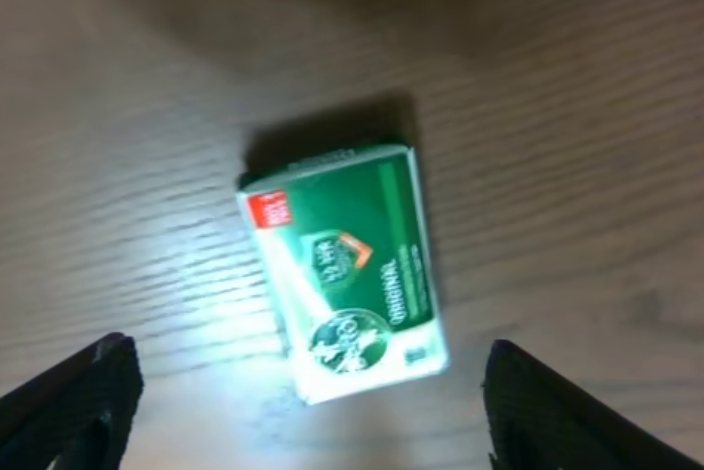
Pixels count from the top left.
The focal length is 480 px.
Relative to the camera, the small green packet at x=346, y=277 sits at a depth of 155mm.
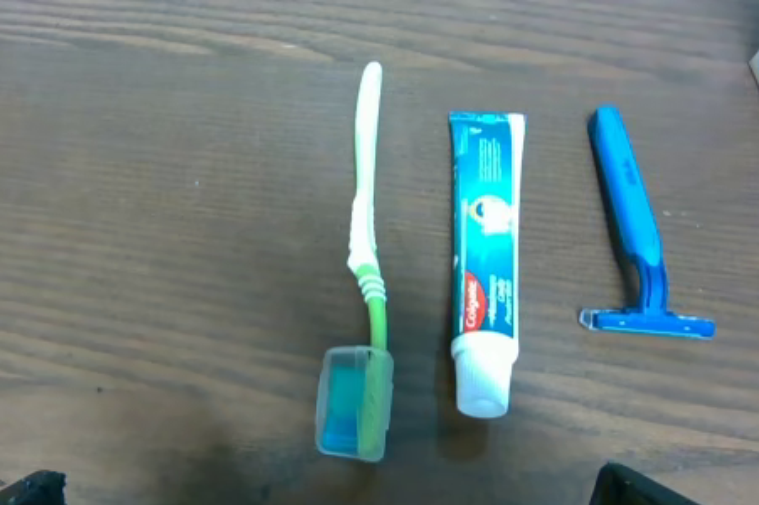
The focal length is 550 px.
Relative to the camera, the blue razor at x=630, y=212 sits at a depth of 209mm.
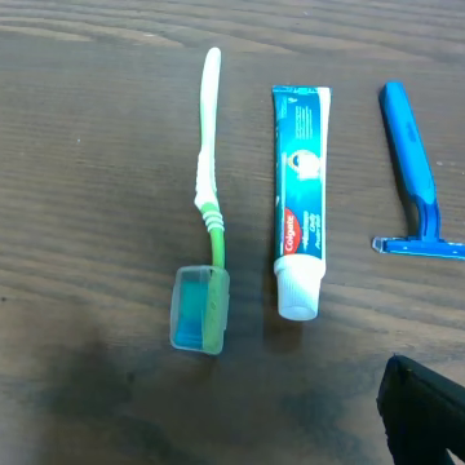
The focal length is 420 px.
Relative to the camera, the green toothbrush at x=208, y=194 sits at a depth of 214mm.
